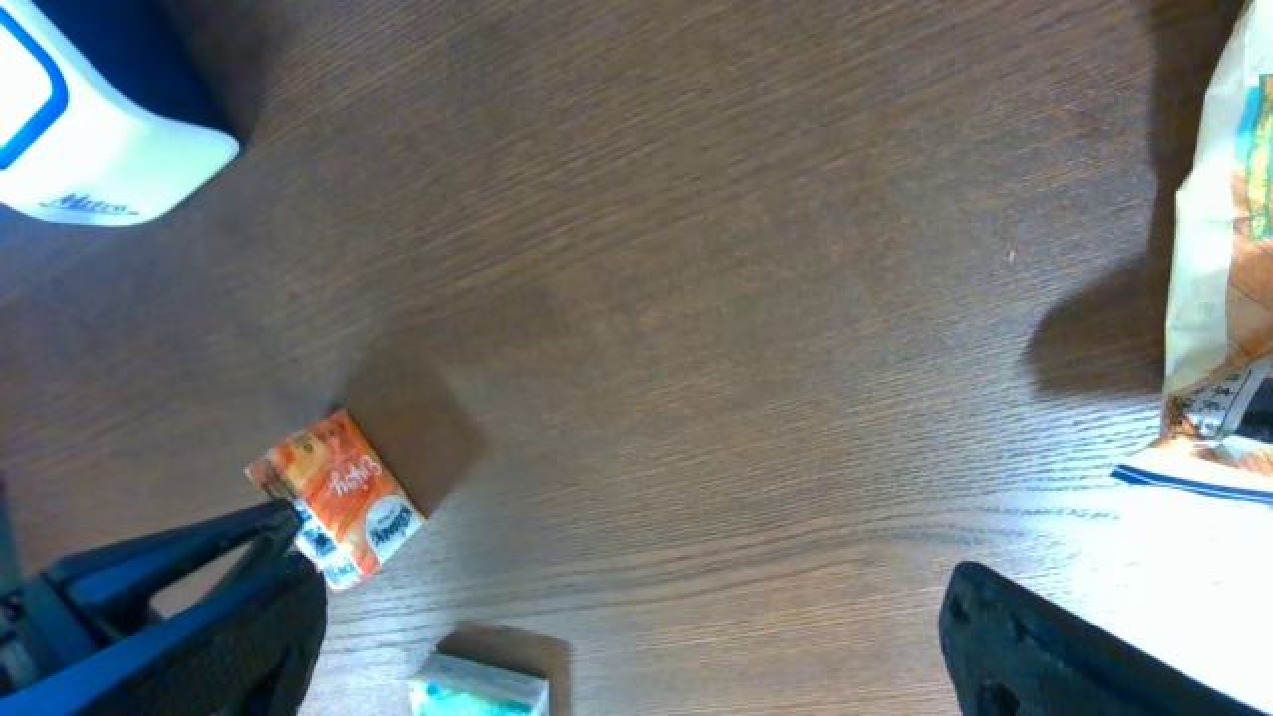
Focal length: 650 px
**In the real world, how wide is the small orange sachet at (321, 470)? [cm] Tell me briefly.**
Probably around 4.7 cm.

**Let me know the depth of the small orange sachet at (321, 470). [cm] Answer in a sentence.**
It's about 30.3 cm away.

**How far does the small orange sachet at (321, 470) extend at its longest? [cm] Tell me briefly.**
7.2 cm, roughly.

